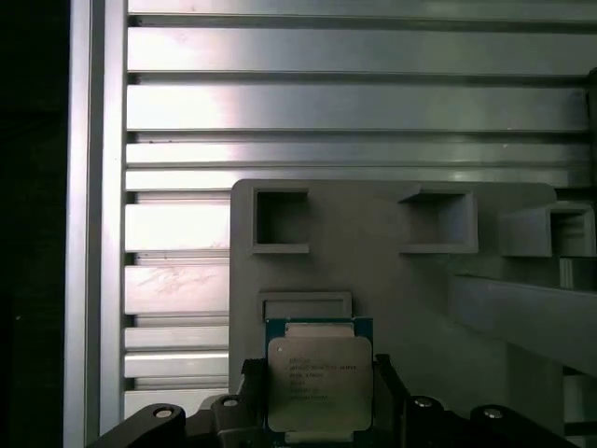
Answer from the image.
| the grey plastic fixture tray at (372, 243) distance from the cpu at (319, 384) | 113 mm |
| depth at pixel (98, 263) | 239 mm |
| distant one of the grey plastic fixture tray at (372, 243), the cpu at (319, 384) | The grey plastic fixture tray |
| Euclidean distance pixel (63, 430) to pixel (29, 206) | 1044 mm |
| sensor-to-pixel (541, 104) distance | 258 mm |
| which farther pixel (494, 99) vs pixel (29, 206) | Pixel (29, 206) |
